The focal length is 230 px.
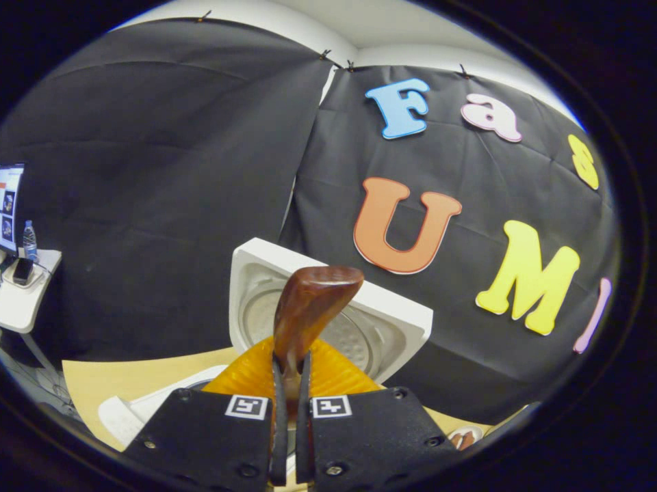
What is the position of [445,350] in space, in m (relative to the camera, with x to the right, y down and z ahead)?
(0.373, 0.346, 0.528)

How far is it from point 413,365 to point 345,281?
0.687 metres

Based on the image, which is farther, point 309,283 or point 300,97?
point 300,97

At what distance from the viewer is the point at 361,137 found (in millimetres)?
647

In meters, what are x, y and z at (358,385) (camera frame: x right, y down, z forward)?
(0.017, 0.071, 0.080)

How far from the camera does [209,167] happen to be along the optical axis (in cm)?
71.2

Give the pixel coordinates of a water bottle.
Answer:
(29, 241)

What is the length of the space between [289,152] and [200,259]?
572 millimetres

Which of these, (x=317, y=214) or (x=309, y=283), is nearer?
(x=309, y=283)

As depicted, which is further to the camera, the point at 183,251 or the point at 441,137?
the point at 183,251

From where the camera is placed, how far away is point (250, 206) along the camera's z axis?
2.352 feet

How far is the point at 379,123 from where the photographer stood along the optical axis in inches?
24.96

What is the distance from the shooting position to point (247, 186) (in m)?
0.709

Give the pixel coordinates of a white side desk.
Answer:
(17,300)

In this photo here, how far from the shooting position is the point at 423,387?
518 mm

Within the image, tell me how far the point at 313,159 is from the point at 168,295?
2.952 feet

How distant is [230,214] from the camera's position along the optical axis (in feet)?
2.387

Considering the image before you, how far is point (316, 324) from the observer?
3.51 inches

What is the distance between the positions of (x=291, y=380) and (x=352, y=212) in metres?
0.649
